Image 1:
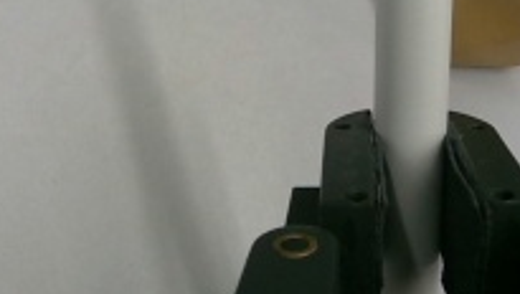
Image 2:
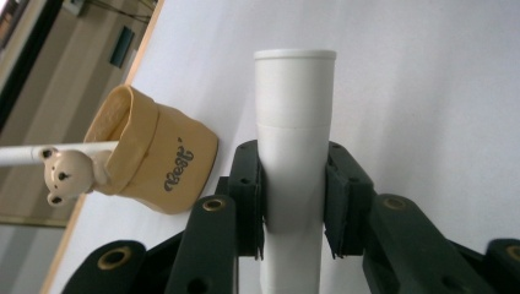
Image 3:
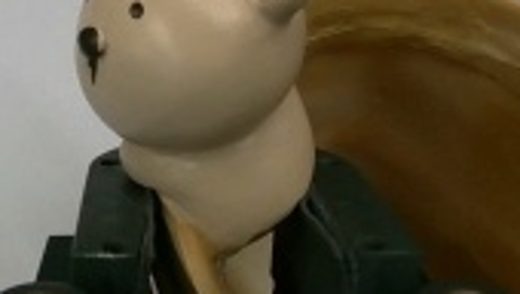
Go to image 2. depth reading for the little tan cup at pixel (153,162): 7.0 in
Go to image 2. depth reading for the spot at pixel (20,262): 44.7 in
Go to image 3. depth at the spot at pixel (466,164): 4.1 in
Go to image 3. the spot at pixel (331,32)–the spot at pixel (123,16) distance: 1.6 in
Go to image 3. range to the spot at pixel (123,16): 2.1 in
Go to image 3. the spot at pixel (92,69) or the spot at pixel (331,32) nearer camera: The spot at pixel (92,69)
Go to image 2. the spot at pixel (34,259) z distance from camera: 46.1 in
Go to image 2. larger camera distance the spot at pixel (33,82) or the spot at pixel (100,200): The spot at pixel (33,82)
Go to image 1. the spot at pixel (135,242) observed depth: 6.5 in
